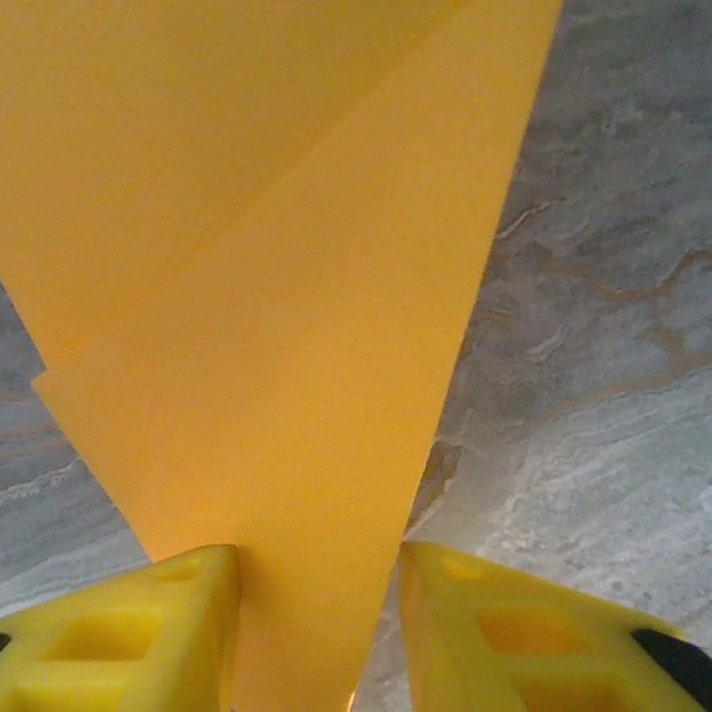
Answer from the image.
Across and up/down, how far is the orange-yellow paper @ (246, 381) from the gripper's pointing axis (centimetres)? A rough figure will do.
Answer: left: 1 centimetre; up: 2 centimetres
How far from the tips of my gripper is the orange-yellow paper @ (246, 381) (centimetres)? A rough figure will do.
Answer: 4 centimetres
